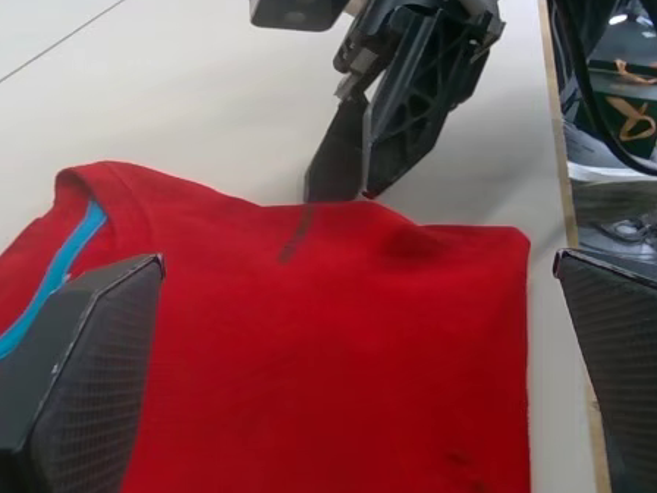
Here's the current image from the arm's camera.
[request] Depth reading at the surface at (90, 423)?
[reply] 66mm
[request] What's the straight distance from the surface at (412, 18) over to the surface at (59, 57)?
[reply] 342mm
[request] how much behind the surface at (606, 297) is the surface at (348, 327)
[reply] 123mm
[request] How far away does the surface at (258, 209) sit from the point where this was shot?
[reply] 273mm
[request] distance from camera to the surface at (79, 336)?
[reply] 65mm
